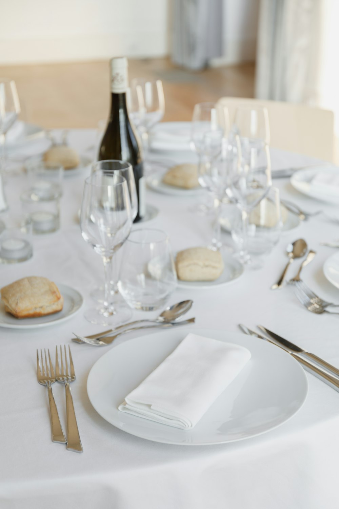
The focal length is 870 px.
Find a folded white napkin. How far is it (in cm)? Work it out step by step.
Location: (186, 382)
Edge pixels: (133, 415), (242, 346)
Size in pixels = √((242 - 133)² + (415 - 346)²) = 129 px
Real size ≈ 15.4 cm
Depth = focal length · real size / size in pixels = 870 · 15.4 / 129 = 103.9 cm
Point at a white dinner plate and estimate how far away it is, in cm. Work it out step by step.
Location: (227, 413)
Edge pixels: (87, 384), (306, 393)
Size in pixels = √((306 - 87)² + (393 - 384)²) = 219 px
Real size ≈ 26.3 cm
Depth = focal length · real size / size in pixels = 870 · 26.3 / 219 = 104.5 cm
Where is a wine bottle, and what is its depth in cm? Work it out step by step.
Location: (122, 132)
Edge pixels: (113, 58), (136, 222)
Size in pixels = √((136 - 113)² + (222 - 58)²) = 166 px
Real size ≈ 31.0 cm
Depth = focal length · real size / size in pixels = 870 · 31.0 / 166 = 162.5 cm
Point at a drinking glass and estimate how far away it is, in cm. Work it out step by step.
Location: (105, 233)
Edge pixels: (104, 170), (107, 324)
Size in pixels = √((107 - 104)² + (324 - 170)²) = 154 px
Real size ≈ 21.2 cm
Depth = focal length · real size / size in pixels = 870 · 21.2 / 154 = 119.8 cm
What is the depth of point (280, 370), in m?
1.071
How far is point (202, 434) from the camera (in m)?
0.966
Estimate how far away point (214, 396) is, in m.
1.016
